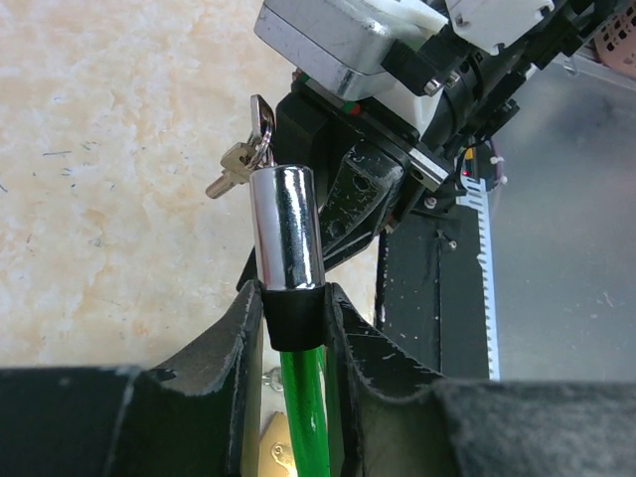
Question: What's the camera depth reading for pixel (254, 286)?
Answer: 135 mm

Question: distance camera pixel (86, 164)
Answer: 397 mm

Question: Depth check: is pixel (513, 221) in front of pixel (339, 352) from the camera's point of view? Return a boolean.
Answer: False

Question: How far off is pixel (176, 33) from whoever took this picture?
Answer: 497 mm

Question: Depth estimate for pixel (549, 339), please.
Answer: 469 mm

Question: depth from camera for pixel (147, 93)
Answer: 451 mm

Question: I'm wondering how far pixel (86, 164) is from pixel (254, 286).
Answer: 341 mm

